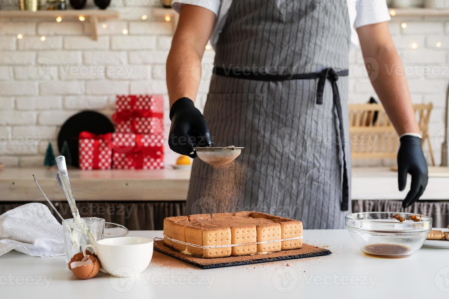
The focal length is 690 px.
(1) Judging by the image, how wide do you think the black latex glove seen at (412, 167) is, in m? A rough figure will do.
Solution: Somewhere near 0.1m.
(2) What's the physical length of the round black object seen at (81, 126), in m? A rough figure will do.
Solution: around 0.3m
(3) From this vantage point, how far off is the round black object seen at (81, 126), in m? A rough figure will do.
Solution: The round black object seen at (81, 126) sits about 3.4m away.
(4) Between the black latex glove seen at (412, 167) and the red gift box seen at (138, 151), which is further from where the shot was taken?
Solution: The red gift box is farther.
